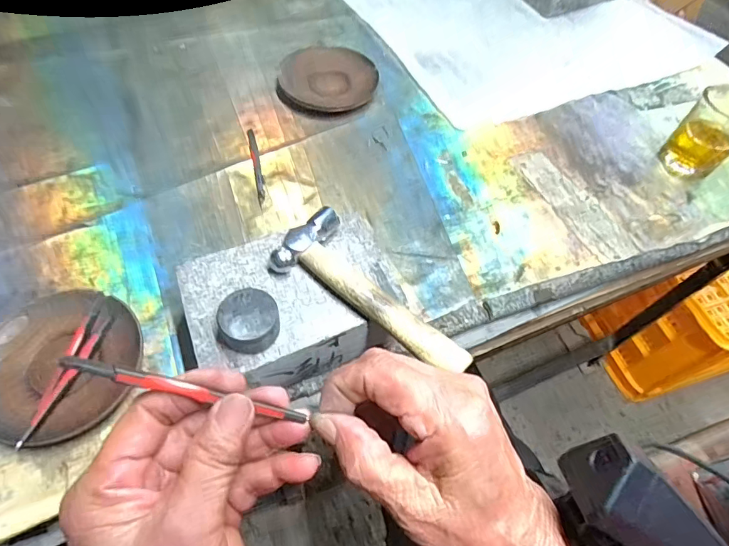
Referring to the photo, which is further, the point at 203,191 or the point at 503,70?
the point at 503,70

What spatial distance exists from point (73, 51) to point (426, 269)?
504mm

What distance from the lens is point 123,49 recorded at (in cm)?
54.4

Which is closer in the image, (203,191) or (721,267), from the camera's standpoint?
(203,191)

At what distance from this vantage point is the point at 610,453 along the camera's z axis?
0.18 meters

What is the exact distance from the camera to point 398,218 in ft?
1.45

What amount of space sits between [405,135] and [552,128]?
0.17 m

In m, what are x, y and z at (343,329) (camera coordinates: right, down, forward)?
(-0.014, 0.038, 0.305)

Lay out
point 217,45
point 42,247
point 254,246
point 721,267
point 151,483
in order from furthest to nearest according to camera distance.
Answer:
point 721,267 → point 217,45 → point 42,247 → point 254,246 → point 151,483

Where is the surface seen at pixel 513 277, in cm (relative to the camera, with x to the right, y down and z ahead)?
(13.3, 0.4, 41.3)

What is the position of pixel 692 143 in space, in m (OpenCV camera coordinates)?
(0.341, -0.135, 0.492)

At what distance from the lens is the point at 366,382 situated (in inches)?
7.51

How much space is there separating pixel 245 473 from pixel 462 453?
0.10 metres

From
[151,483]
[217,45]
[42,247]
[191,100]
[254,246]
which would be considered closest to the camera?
[151,483]

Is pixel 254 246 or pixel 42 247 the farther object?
pixel 42 247

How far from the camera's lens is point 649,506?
17.0 centimetres

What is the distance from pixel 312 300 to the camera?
0.31 m

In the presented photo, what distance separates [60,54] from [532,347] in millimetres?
979

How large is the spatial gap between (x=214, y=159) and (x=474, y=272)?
0.28 meters

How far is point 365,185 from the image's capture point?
0.46 meters

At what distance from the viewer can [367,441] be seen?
0.19 meters

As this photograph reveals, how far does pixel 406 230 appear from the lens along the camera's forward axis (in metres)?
0.43

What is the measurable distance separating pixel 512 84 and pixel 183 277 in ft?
1.55
